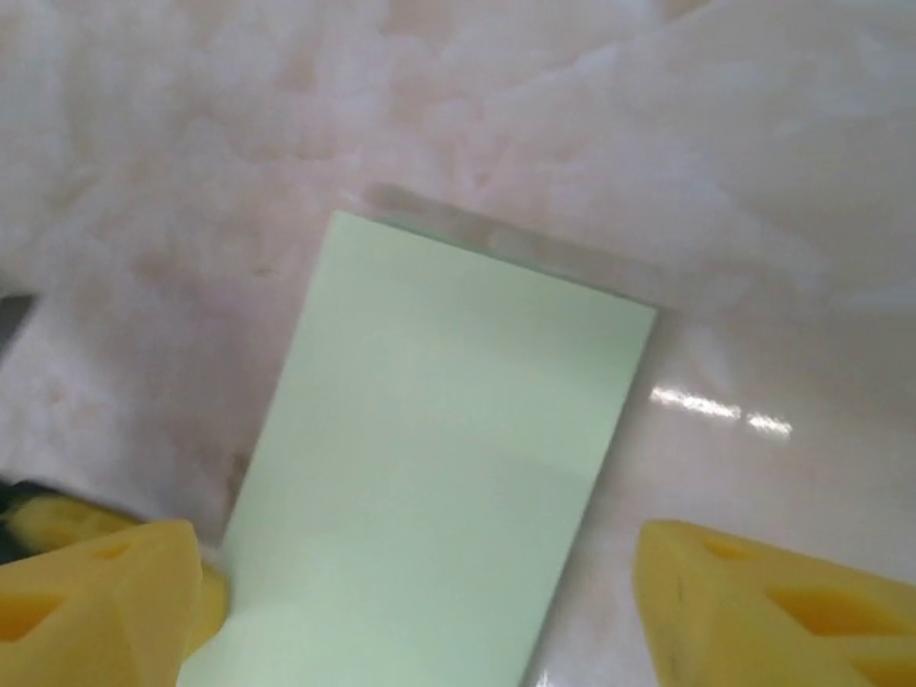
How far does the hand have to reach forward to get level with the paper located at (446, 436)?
0.08 meters
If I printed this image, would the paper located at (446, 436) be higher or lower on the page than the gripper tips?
Higher
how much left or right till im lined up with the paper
Right 0.01 meters
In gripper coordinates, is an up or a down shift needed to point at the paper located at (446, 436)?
Down
